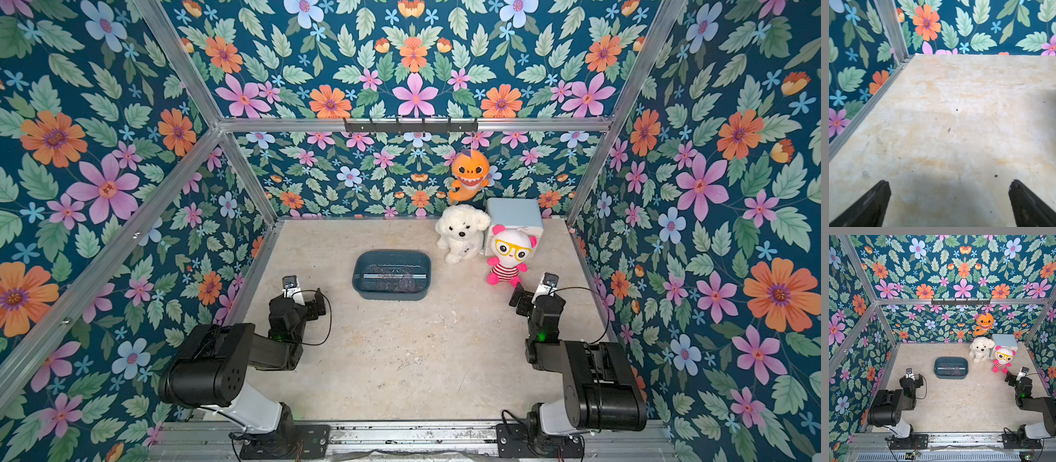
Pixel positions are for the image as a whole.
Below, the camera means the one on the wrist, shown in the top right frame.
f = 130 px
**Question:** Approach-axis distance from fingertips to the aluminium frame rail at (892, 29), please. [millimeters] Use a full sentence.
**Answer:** In the pointing direction, the distance still to close between the jaws and the aluminium frame rail at (892, 29) is 384 mm.

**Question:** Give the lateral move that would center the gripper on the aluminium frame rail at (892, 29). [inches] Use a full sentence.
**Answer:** The arm's lateral step to align the jaws with the aluminium frame rail at (892, 29) is 7.0 in left.

